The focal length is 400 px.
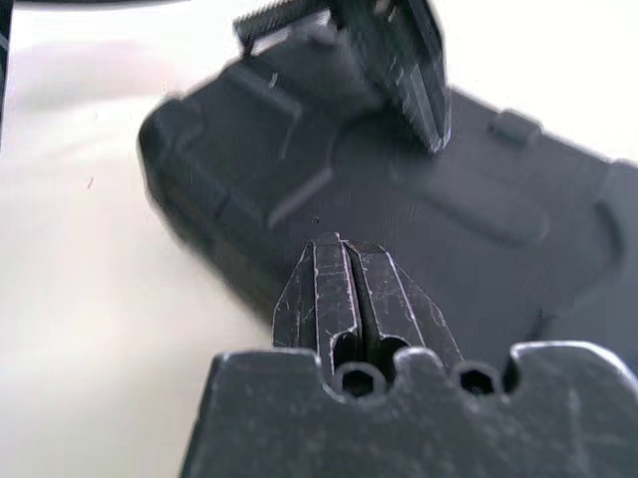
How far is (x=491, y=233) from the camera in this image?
0.427ft

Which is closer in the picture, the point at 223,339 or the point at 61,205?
the point at 223,339

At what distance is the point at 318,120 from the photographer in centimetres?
15.7

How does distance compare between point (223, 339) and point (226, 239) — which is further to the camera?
point (223, 339)

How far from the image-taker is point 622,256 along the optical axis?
4.97 inches

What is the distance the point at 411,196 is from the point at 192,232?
0.272 ft

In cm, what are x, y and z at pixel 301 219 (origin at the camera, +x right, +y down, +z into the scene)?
(-0.5, -0.5, 12.9)

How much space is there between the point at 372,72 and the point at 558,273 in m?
0.094

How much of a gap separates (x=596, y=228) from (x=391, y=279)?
9.9 cm

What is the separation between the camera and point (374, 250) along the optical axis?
0.084 metres

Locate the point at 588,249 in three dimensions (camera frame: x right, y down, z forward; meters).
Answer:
(0.089, 0.005, 0.128)

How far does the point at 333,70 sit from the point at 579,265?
12.3 centimetres

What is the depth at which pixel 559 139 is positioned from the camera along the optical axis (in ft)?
0.495

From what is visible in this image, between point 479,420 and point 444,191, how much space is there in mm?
110

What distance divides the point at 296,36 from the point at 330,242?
0.443 ft

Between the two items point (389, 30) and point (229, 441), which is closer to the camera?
point (229, 441)

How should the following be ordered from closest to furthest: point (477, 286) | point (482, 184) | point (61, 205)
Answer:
1. point (477, 286)
2. point (482, 184)
3. point (61, 205)

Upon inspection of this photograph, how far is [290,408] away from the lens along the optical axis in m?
0.047

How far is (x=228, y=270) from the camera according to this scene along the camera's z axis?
0.146 metres

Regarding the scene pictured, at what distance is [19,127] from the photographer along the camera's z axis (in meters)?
0.230

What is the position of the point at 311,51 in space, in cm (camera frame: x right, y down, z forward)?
(-0.2, -8.4, 18.1)

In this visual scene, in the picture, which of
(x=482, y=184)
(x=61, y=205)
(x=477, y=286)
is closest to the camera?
(x=477, y=286)

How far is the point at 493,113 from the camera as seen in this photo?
0.172 metres
